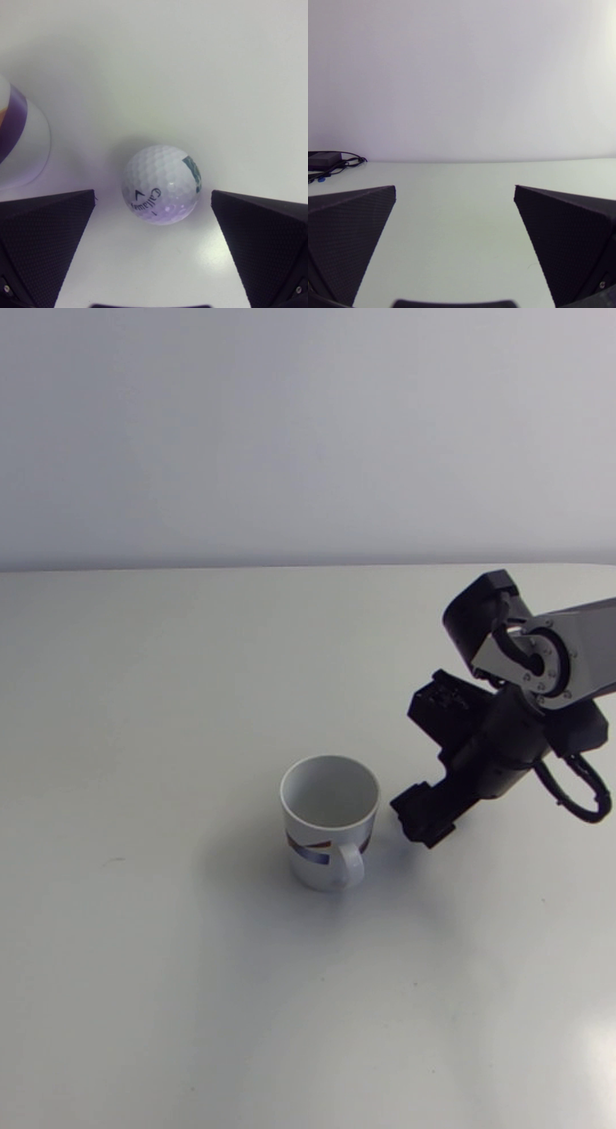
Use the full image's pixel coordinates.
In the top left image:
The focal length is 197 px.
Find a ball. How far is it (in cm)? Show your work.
Position in the image: (161, 184)
Endpoints: (154, 224), (169, 145)
Size in the image = √((169 - 154)² + (224 - 145)²) = 80 px
True size ≈ 4.1 cm
Distance = focal length × true size / size in the image = 197 × 4.1 / 80 = 10.1 cm
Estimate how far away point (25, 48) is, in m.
0.143
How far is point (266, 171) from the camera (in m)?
0.130
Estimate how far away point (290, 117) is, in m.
0.136
